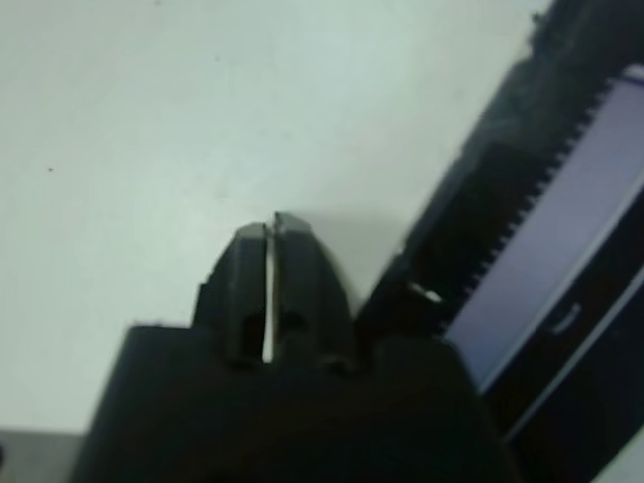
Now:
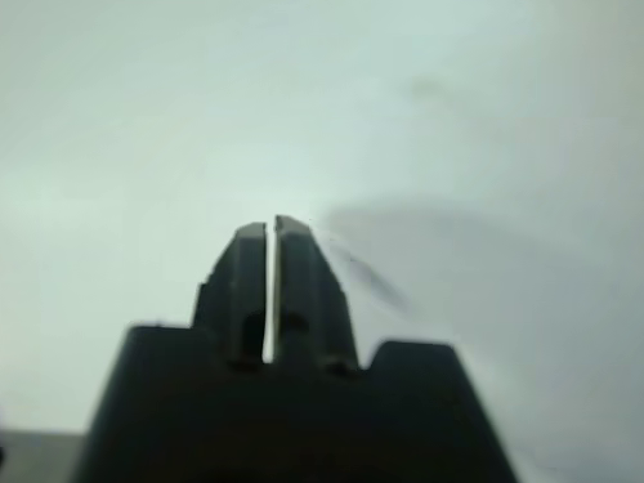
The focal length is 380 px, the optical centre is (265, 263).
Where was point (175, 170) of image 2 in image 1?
[72, 290]
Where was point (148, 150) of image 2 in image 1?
[36, 258]
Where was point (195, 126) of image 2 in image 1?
[101, 254]
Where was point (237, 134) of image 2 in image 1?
[153, 277]
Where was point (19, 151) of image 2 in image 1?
out of view
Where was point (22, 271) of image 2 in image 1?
out of view
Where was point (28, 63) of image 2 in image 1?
out of view
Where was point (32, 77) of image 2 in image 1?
out of view
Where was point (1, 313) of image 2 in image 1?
out of view
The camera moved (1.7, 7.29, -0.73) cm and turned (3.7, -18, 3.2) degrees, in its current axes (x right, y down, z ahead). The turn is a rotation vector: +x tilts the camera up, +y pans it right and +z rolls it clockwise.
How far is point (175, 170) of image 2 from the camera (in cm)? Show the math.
Match in image 1: (72, 290)
Lens distortion: small
Corrected for the turn = (72, 290) rotated by (-3.7, 18, -3.2) degrees = (207, 318)
Disparity in y = 318 - 170 = 148 px
Pixels from centre = 318 - 263 = 55 px
Depth = (focal length * move down - pixels from centre * move ahead) / disparity = (380 * 7.29 - 55 * (-0.73)) / 148 = (2770.2 - (-40.15)) / 148 = 2810.35 / 148 = 19.0 cm
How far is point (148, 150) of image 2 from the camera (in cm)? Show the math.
Match in image 1: (36, 258)
Lens distortion: small
Corrected for the turn = (36, 258) rotated by (-3.7, 18, -3.2) degrees = (177, 290)
Disparity in y = 290 - 150 = 140 px
Pixels from centre = 290 - 263 = 27 px
Depth = (focal length * move down - pixels from centre * move ahead) / disparity = (380 * 7.29 - 27 * (-0.73)) / 140 = (2770.2 - (-19.71)) / 140 = 2789.91 / 140 = 19.9 cm
